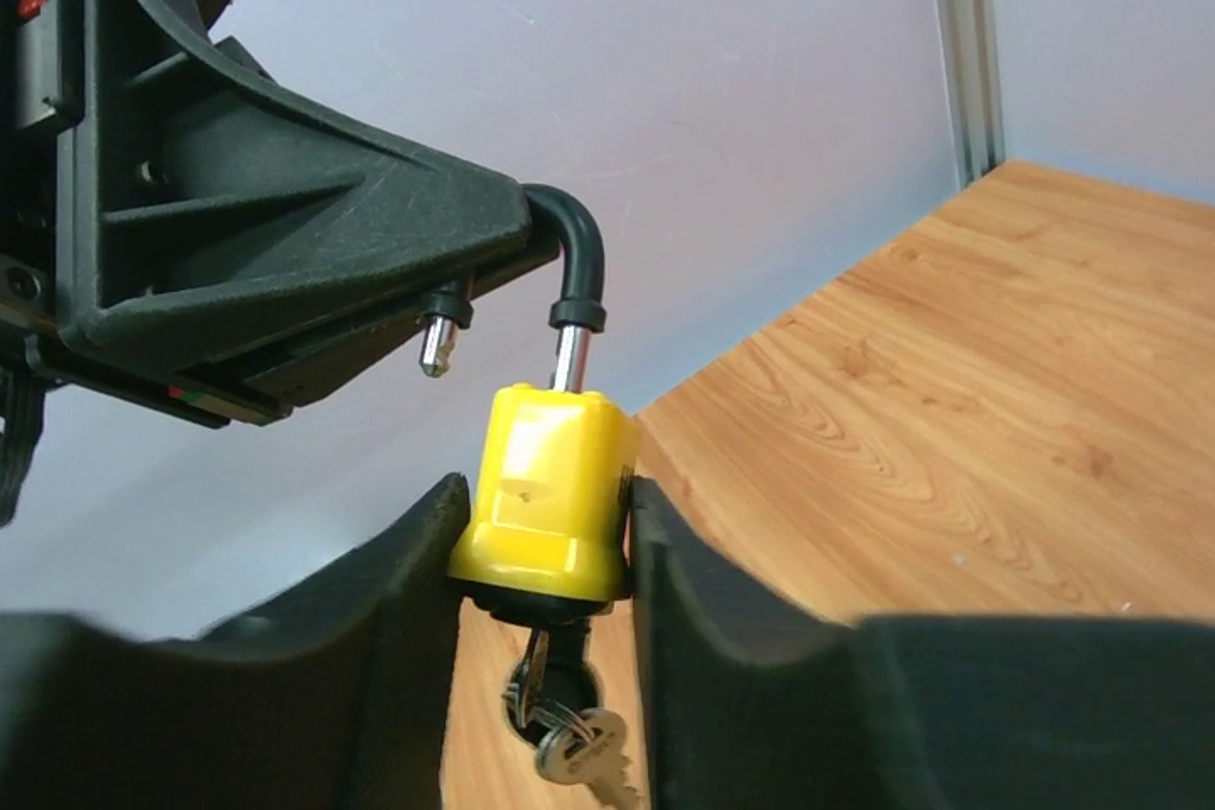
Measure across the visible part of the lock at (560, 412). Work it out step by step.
Real size ≈ 2.6 cm
Endpoints: (495, 399), (637, 429)
Size in pixels = sqrt((637 - 495)^2 + (429 - 399)^2) = 145 px
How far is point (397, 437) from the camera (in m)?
0.648
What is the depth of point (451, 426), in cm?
66.0
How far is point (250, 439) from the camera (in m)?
0.601
